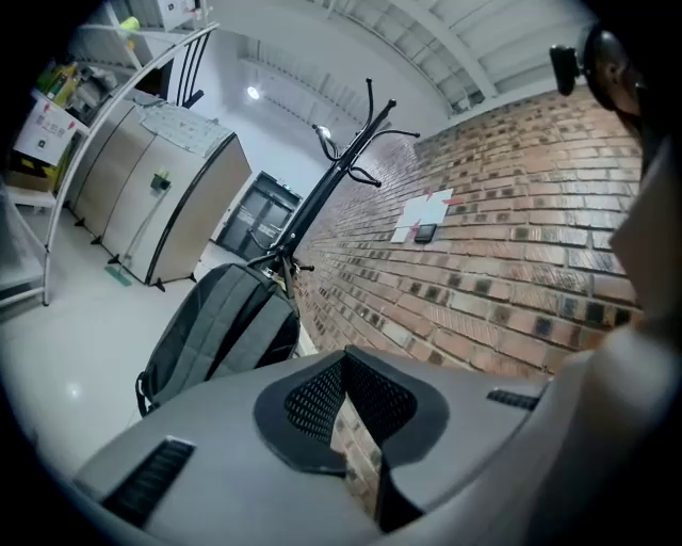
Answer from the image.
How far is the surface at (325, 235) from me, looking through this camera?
That's 2.023 m.
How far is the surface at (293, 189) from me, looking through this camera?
That's 5.117 m.
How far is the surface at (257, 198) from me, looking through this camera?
That's 4.688 m.
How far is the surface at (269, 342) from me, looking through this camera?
That's 0.288 m.
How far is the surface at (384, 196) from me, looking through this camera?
That's 1.181 m.
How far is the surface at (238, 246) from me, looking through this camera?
That's 4.664 m.
